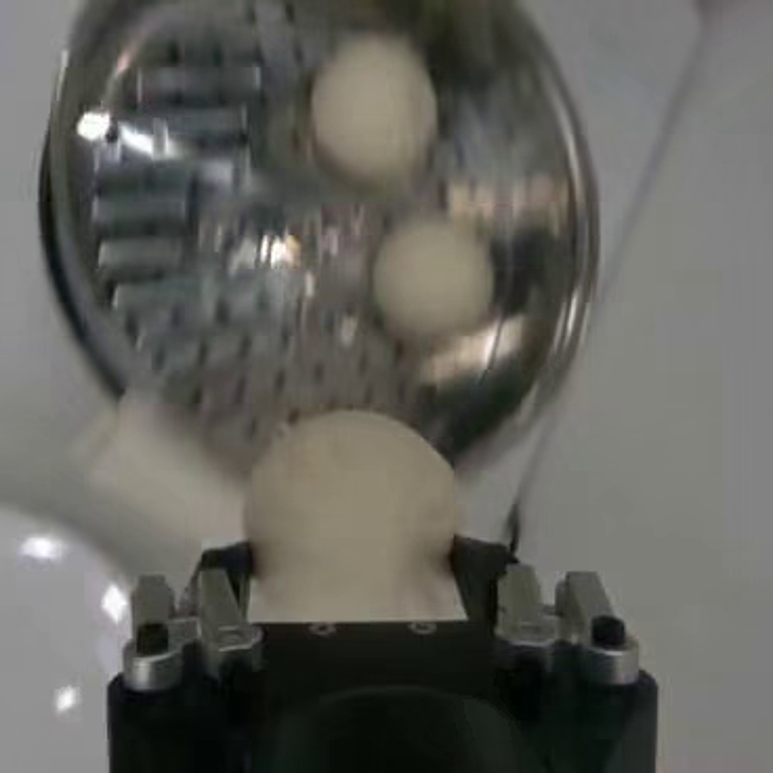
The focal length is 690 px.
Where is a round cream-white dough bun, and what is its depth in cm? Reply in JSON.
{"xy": [372, 97], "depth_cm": 37.7}
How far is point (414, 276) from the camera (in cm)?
38.9
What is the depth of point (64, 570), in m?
0.461
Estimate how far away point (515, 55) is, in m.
0.393
